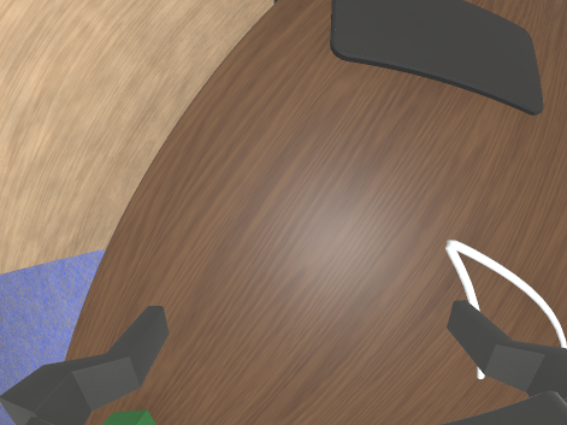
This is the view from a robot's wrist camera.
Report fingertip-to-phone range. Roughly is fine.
approximately 16 cm
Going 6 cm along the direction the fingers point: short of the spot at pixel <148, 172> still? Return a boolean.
true
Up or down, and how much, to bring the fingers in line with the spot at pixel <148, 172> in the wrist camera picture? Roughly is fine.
up: 4 cm
